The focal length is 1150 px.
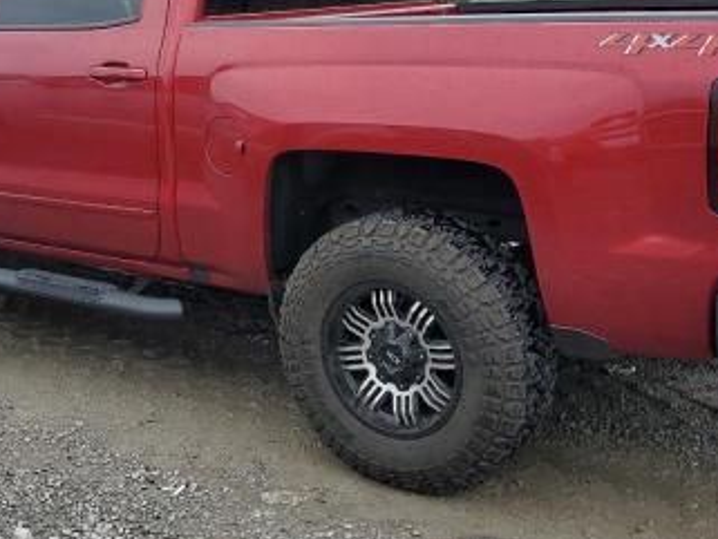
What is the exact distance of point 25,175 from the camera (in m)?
4.36

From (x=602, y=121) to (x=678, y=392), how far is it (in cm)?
181

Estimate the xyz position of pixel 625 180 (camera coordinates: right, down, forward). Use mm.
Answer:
(688, -234, 3032)

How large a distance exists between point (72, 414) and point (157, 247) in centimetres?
73

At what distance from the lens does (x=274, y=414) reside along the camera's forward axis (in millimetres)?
4308

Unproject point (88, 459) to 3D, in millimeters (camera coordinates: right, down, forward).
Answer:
(-911, 639, 3862)

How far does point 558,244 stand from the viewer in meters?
3.20

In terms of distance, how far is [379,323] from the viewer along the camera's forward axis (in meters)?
3.58

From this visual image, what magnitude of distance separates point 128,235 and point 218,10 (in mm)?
871

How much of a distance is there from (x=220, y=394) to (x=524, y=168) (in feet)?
5.95

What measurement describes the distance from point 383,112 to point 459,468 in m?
1.08

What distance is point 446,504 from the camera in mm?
3599

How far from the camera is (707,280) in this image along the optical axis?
3.01 metres

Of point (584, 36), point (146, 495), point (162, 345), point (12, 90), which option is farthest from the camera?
point (162, 345)

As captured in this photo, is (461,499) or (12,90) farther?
(12,90)

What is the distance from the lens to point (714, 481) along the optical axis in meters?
3.82

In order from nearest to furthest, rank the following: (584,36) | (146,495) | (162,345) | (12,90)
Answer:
(584,36)
(146,495)
(12,90)
(162,345)

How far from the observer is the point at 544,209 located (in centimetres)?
320

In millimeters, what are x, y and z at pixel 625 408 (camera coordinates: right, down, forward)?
(982, 511, 4374)

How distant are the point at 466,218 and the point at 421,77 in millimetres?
547

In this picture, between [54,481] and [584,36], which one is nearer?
[584,36]

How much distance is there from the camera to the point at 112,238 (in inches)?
165

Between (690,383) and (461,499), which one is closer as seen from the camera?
(461,499)
